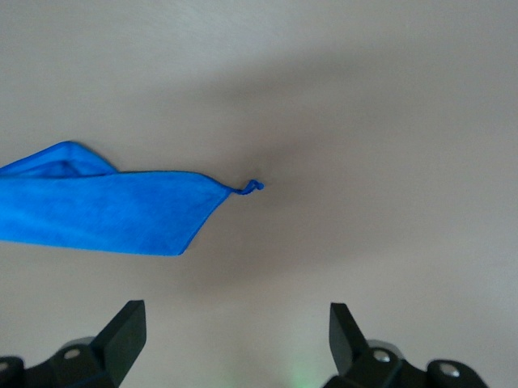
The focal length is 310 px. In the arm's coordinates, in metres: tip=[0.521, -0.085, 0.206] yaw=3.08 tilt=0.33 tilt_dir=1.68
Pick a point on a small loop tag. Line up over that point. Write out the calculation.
Small loop tag: pixel (252, 187)
Where the gripper would land: (238, 168)
Error right in the picture ≈ 0.014 m
Error up in the picture ≈ -0.022 m
Picture right, in the arm's axes = (cos(yaw), sin(yaw)) = (cos(3.08), sin(3.08)) = (-0.998, 0.062)
Picture up, in the arm's axes = (-sin(yaw), cos(yaw)) = (-0.062, -0.998)
Move = error right × picture right + error up × picture up = 0.014 × (-0.998, 0.062) + (-0.022) × (-0.062, -0.998) = (-0.013, 0.023) m
Goal = tip + move = (0.521, -0.085) + (-0.013, 0.023) = (0.508, -0.062) m
Distance to move = √((-0.013)² + 0.023²) = 0.026 m
Lined up to begin with (within 0.02 m)? 0.026 ≥ 0.02, so no
